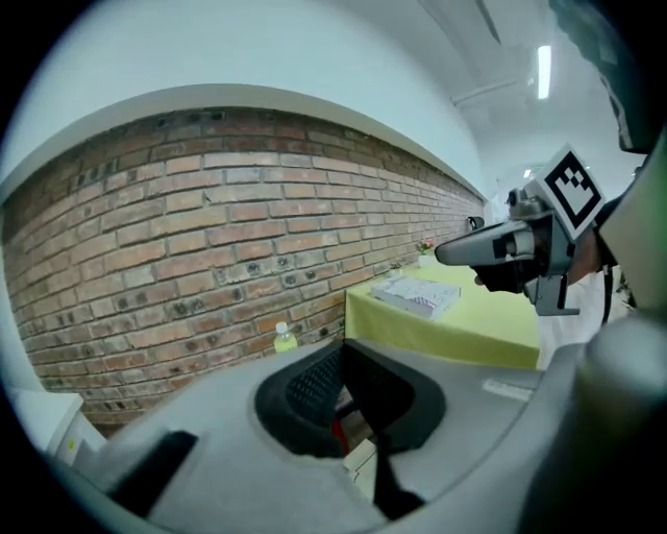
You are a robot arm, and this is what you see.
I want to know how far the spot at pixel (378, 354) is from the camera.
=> ~3.2 inches
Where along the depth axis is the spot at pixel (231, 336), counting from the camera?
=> ~16.1 inches
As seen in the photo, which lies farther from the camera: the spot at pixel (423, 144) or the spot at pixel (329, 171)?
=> The spot at pixel (423, 144)
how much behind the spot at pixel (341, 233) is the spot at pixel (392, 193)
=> ~6.4 inches
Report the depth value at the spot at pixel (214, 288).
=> ~15.0 inches
